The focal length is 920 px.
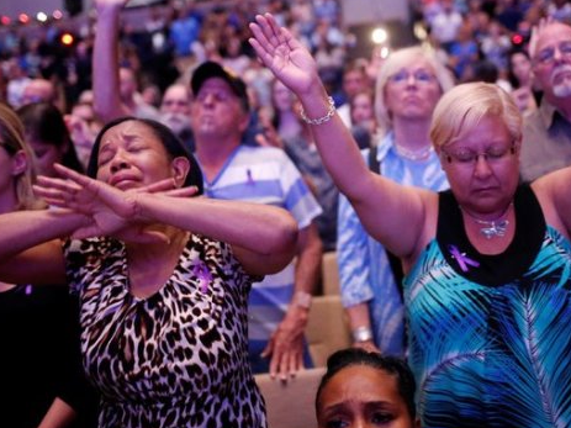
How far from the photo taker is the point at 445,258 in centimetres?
182

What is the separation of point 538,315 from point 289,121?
328cm

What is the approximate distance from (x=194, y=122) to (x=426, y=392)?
1.40 metres

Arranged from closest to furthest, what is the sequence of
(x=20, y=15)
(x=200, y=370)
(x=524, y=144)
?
1. (x=200, y=370)
2. (x=524, y=144)
3. (x=20, y=15)

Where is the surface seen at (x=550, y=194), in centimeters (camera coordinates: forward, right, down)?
(191, 56, -4)

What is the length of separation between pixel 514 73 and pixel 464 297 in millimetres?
4377

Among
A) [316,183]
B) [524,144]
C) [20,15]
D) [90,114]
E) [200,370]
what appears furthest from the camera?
[20,15]

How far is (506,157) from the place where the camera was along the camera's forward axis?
184 cm

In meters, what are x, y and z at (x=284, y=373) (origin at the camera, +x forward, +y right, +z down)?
(2.44, 0.00, 0.42)

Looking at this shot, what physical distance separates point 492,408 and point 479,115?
58 centimetres

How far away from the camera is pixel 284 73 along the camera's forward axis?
1.76 meters

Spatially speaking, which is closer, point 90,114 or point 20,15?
point 90,114

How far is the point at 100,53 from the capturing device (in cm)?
250

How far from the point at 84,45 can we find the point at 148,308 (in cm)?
1429

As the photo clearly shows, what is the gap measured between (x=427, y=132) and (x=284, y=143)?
4.95 feet

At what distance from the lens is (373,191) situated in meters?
1.82

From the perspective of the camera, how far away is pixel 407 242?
1877 millimetres

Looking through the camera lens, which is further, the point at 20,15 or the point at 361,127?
the point at 20,15

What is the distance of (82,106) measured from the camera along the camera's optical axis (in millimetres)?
5145

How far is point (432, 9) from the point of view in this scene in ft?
49.9

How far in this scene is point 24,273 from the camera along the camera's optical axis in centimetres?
191

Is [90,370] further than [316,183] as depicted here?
No

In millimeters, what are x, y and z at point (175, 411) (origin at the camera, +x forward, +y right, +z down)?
(1666, -196, 353)
